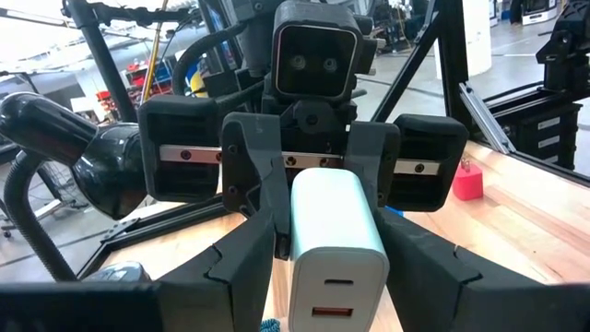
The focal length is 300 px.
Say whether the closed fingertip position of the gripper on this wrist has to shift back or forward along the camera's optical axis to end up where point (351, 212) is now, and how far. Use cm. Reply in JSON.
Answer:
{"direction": "back", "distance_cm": 2.2}

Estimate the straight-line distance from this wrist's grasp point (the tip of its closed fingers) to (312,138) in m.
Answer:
0.075

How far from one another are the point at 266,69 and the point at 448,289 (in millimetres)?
204

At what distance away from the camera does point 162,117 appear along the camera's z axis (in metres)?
0.163

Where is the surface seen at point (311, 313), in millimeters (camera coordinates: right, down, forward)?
(4, 42, 87)

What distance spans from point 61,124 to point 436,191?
360 mm

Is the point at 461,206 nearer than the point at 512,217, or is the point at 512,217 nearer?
the point at 512,217

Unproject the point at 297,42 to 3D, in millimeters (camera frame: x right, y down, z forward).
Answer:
(0, -67, 159)

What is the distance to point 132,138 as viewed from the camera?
35.6 centimetres

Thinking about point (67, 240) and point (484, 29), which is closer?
point (67, 240)

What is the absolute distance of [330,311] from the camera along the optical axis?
8.6 cm

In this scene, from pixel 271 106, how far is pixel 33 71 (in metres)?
5.153

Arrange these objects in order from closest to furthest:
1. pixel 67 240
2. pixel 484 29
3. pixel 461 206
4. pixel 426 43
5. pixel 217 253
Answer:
1. pixel 217 253
2. pixel 461 206
3. pixel 426 43
4. pixel 67 240
5. pixel 484 29

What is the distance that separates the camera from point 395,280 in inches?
3.43

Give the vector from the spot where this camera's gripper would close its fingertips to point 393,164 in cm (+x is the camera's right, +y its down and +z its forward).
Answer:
(4.1, -2.1, 5.0)

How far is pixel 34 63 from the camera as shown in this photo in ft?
12.678

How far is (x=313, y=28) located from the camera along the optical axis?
6.07 inches

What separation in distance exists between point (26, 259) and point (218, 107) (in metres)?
3.633

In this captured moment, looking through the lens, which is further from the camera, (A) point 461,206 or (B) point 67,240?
(B) point 67,240

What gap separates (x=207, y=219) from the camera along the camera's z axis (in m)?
0.560

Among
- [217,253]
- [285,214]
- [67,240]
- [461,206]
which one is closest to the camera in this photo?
[217,253]

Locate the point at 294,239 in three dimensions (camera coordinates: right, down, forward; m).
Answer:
(-0.001, 0.020, 0.085)

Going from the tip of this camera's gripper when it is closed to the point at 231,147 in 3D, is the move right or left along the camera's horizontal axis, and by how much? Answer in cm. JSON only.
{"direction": "left", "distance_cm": 4.4}

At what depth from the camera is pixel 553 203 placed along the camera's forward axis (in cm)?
34.7

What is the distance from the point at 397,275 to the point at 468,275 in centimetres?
2.8

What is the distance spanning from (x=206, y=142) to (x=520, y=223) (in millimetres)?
354

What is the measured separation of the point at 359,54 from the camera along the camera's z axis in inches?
6.54
